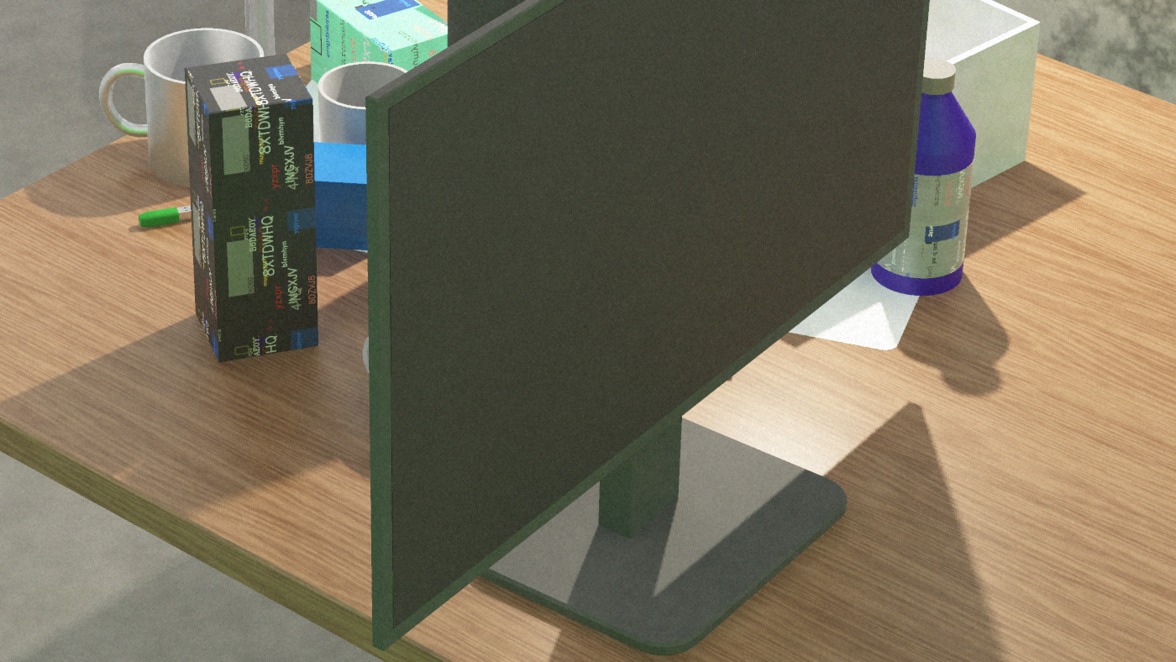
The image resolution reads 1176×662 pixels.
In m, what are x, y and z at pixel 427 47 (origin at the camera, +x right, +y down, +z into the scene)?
(-0.124, -0.218, 2.617)

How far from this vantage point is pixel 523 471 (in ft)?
6.626

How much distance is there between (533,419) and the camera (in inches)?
79.08

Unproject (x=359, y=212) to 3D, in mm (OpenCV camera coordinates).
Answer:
(-166, -86, 2478)

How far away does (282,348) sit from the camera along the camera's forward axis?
2376 mm

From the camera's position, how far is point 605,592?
7.010 ft

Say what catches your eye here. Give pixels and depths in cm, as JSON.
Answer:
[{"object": "plug", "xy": [165, 217], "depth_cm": 251.3}, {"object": "box", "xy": [253, 206], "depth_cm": 230.7}]

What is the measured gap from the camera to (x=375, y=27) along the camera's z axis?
262.8 centimetres

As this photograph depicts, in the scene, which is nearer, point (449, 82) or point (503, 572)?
point (449, 82)

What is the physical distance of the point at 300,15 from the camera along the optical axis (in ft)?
15.398

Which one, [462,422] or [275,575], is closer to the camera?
[462,422]

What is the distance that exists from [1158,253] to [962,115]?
21.4 cm

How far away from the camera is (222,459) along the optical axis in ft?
7.438

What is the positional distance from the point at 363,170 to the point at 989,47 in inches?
18.75

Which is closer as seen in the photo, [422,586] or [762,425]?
[422,586]

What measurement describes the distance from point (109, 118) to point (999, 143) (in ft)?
2.226

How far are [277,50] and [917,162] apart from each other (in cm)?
231.2

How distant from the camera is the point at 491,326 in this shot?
76.07 inches
